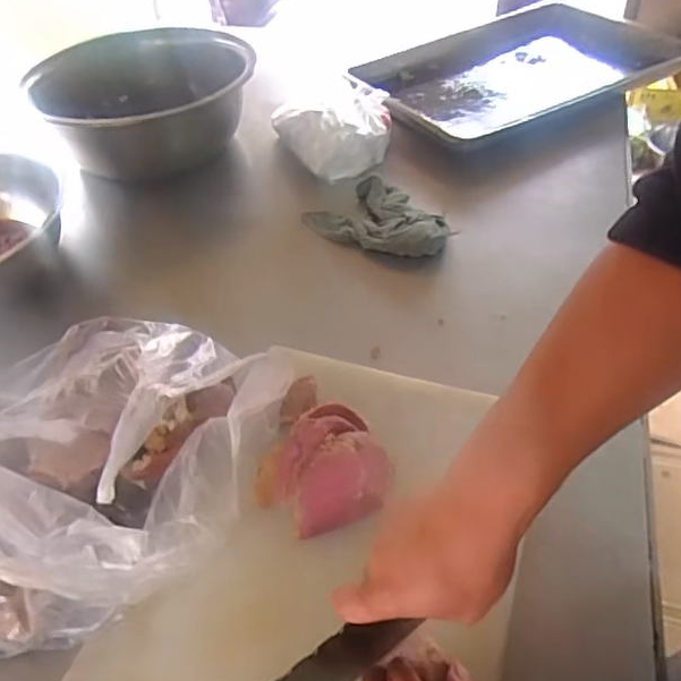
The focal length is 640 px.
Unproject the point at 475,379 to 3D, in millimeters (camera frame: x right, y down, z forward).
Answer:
(154, 43, 738)

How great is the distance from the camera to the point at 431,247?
2.905 feet

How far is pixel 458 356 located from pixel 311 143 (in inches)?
18.26

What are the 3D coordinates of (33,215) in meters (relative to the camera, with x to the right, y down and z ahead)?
(-0.505, -0.205, 1.033)

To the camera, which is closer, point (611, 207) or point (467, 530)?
point (467, 530)

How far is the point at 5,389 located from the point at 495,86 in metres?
1.13

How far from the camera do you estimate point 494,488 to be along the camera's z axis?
1.259 feet

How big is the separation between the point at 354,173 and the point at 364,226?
17.5cm

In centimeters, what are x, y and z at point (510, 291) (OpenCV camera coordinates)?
(22.6, -6.5, 85.6)

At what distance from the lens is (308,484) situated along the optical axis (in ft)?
1.91

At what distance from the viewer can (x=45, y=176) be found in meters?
0.99

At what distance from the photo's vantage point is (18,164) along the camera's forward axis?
0.97 metres

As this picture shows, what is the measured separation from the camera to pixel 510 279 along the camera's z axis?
0.88 meters

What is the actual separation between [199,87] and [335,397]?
84.3 centimetres

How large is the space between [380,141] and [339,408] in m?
0.58

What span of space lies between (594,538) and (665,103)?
2.45m

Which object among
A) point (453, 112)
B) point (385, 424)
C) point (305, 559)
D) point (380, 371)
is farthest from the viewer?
point (453, 112)

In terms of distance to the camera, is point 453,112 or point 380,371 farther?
point 453,112

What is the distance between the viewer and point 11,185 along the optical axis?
39.06 inches

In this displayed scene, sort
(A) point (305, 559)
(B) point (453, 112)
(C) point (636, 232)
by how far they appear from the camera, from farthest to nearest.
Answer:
(B) point (453, 112) → (A) point (305, 559) → (C) point (636, 232)

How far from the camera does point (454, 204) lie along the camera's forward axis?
1132 millimetres

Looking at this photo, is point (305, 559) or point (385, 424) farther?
point (385, 424)

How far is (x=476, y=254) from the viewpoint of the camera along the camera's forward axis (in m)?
0.91
